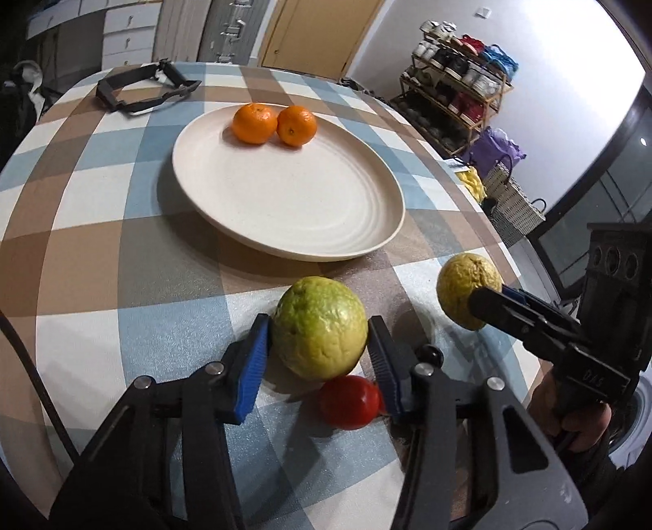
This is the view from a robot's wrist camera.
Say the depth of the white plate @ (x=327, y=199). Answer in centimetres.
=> The camera is 20.9 centimetres from the white plate @ (x=327, y=199).
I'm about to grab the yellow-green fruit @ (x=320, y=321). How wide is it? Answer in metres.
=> It's about 0.042 metres across.
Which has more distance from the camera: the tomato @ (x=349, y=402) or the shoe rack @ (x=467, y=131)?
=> The shoe rack, it's more distant.
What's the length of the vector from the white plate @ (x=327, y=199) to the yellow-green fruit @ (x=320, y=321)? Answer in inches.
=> About 5.2 inches, straight-line.
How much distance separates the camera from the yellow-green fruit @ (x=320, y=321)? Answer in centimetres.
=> 9.9 centimetres, roughly.
